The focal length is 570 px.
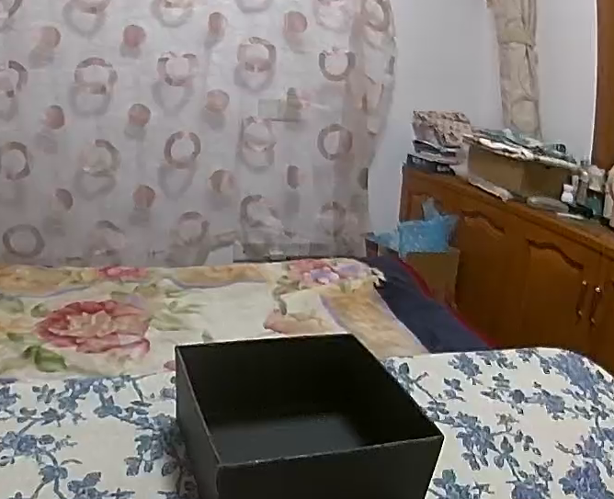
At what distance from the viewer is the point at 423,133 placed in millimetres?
2457

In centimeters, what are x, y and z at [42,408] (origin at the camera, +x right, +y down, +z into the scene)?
(-19.0, 11.1, 36.5)

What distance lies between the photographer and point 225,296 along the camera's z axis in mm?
1377

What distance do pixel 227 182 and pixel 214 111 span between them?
29.0 cm

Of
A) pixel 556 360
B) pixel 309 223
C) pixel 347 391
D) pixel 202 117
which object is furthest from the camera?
pixel 309 223

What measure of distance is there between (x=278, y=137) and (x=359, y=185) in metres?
0.40

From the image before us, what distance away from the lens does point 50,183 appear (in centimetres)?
198.7

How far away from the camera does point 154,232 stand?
86.09 inches

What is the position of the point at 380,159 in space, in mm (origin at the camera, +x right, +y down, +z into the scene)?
(330, -402, 2477)

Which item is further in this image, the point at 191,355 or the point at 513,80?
the point at 513,80

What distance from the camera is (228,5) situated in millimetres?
2069

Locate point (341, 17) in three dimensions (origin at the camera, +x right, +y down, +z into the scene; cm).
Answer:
(18.7, -96.4, 220.9)

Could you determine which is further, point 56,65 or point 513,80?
point 513,80

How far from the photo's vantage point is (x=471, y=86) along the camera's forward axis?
8.131 feet

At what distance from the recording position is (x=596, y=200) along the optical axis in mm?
1860

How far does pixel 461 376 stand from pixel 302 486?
0.26 meters

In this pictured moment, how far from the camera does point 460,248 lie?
2.11 metres

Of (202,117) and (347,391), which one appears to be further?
(202,117)

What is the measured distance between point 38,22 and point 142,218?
88.0cm

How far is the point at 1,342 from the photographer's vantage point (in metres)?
1.02

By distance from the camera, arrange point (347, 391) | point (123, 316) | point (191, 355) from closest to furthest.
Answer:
point (191, 355), point (347, 391), point (123, 316)

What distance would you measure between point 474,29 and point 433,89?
0.37 metres

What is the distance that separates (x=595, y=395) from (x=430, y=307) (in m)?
0.96
